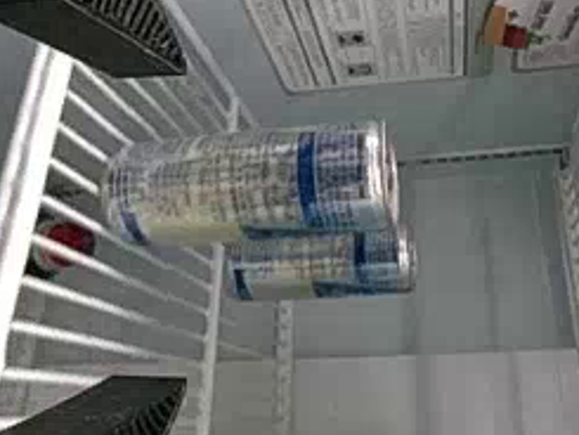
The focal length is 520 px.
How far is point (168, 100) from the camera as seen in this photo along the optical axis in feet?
1.081

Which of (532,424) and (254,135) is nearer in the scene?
(254,135)

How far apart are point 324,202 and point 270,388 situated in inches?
12.21

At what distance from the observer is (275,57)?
15.22 inches

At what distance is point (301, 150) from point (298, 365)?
316 mm

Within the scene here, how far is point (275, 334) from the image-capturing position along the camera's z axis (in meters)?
0.506

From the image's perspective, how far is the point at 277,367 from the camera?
0.488 metres

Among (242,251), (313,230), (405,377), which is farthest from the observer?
(405,377)

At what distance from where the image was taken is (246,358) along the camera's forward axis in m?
0.484

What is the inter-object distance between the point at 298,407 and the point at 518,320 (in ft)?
0.731

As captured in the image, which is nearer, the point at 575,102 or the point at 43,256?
the point at 575,102

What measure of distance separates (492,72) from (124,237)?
0.288 metres

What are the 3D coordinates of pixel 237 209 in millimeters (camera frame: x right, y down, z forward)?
(-22, -4, 234)

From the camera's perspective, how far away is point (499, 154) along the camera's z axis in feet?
1.585

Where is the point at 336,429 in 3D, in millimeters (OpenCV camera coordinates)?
(43, 191, 459)

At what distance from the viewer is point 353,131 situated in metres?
0.225

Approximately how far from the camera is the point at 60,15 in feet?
0.460

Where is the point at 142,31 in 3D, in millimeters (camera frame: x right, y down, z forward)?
(-42, -55, 161)

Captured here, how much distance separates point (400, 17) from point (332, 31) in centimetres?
4.9

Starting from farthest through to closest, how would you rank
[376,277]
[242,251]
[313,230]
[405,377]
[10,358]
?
[10,358], [405,377], [242,251], [376,277], [313,230]

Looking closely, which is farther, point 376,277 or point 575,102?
point 575,102

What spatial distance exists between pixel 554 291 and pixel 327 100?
0.919 feet

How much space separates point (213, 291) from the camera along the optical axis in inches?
13.95
